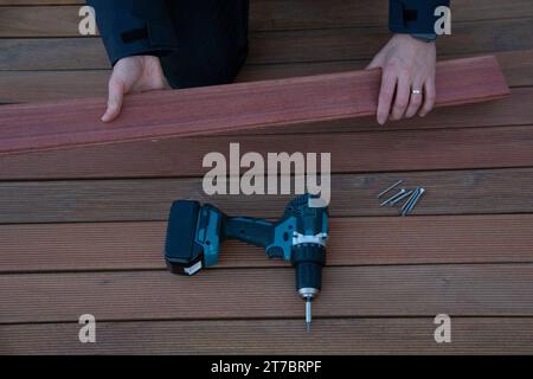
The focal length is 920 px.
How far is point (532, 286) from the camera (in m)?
1.383
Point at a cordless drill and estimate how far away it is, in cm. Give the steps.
Pixel: (274, 237)
Opposite edges: (167, 231), (325, 248)
Size in pixels = √((325 - 167)² + (248 - 231)²) = 159 px
Real size ≈ 24.0 cm
Depth = focal length · real size / size in pixels = 920 · 24.0 / 159 = 138.9 cm
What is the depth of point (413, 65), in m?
1.446
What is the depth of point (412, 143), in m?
1.540
